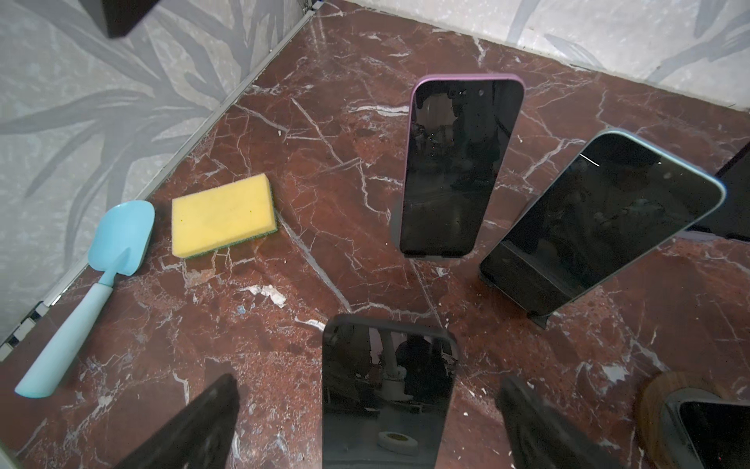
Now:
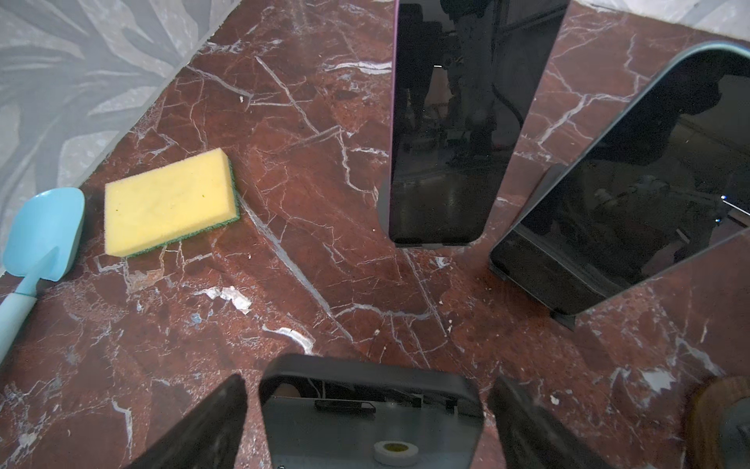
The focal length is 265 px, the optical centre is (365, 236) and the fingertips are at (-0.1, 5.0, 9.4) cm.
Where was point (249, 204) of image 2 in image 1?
[285, 219]
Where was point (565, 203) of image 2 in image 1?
[535, 227]
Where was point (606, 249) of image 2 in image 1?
[574, 262]
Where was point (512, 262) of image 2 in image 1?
[497, 272]
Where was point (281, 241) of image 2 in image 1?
[311, 250]
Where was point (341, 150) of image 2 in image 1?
[360, 177]
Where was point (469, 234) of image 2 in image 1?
[463, 249]
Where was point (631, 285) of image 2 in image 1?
[593, 289]
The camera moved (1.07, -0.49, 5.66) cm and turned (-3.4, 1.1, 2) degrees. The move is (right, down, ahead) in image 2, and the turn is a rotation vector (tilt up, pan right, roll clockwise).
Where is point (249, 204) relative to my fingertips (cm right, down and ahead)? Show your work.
Same point in image 1: (285, 219)
Lens distortion: small
With the camera's turn undone = (285, 219) rotated by (3.4, -1.1, -2) degrees = (278, 206)
Shift in x = 278 - 249 = 29 px
Pixels from centre = 278 - 365 = -87 px
Depth = (focal length * move right - pixels from centre * move ahead) / shift = (265 * 1.07 - (-87) * 5.66) / 29 = (283.55 - (-492.42)) / 29 = 775.97 / 29 = 26.8 cm
Right of the camera ≈ -11.7 cm
Down from the camera ≈ -3.0 cm
Offset = (right, down, depth) - fingertips = (-11.7, -3.0, 26.8) - (-0.1, 5.0, 9.4) = (-11.6, -8.0, 17.4) cm
Is that point where the fingertips would close? no
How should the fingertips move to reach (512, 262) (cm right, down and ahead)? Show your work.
Same point in image 1: (497, 272)
Lens distortion: small
With the camera's turn undone = (497, 272) rotated by (3.4, -1.1, -2) degrees = (491, 251)
Shift in x = 491 - 512 = -21 px
Pixels from centre = 491 - 365 = 126 px
Depth = (focal length * move right - pixels from centre * move ahead) / shift = (265 * 1.07 - 126 * 5.66) / (-21) = (283.55 - 713.16) / (-21) = -429.61 / (-21) = 20.5 cm
Right of the camera = (x - centre x) * depth / focal length = (512 - 365) * 20.5 / 265 = 11.4 cm
Down from the camera = (y - centre y) * depth / focal length = (262 - 236) * 20.5 / 265 = 2.0 cm
Offset = (right, down, depth) - fingertips = (11.4, 2.0, 20.5) - (-0.1, 5.0, 9.4) = (11.5, -3.0, 11.1) cm
Is that point where the fingertips would close? no
